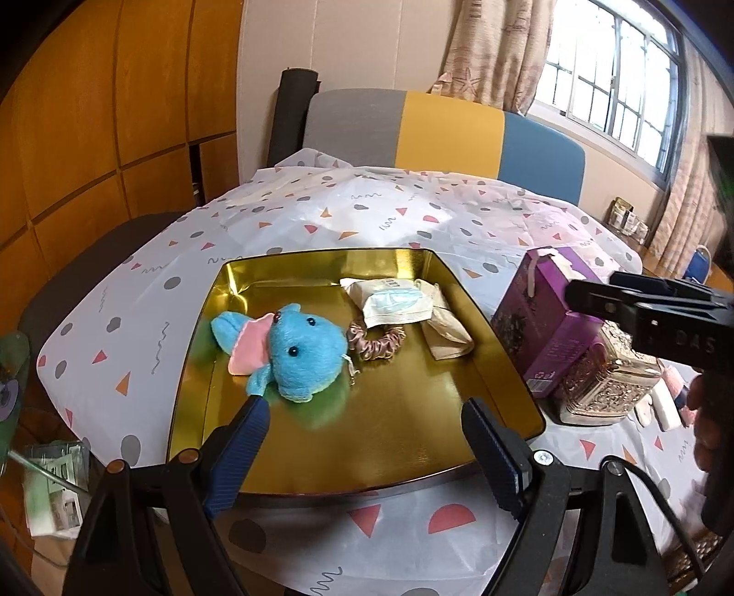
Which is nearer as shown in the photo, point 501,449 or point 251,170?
point 501,449

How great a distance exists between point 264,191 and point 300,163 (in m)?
0.329

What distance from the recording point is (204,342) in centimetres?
24.0

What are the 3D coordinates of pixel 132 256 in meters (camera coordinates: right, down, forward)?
(-0.488, -0.134, 0.433)

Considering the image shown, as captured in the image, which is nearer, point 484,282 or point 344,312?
point 344,312

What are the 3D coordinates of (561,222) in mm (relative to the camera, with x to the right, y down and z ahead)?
(536, -269, 597)

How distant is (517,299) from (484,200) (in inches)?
25.57

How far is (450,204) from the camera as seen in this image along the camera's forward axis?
2.353 feet

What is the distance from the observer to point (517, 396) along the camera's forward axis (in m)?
0.210

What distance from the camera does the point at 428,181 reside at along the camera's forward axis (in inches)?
33.46

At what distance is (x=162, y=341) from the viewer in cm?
27.7

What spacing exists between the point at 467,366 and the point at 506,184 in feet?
2.708

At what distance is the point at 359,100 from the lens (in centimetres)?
82.5

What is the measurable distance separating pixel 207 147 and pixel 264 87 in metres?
0.424

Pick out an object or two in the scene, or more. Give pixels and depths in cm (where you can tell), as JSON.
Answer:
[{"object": "pink-brown scrunchie", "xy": [376, 342], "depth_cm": 26.6}, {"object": "gold tray", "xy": [499, 339]}, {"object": "packaged face mask", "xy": [394, 304], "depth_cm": 28.0}, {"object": "purple box", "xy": [545, 330], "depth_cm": 21.0}, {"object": "blue plush elephant", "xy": [293, 353], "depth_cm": 21.9}, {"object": "desk", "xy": [285, 229], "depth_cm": 48.3}]

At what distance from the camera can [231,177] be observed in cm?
122.8

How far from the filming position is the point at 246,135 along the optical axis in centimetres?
115.4

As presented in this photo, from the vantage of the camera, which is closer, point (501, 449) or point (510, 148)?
point (501, 449)
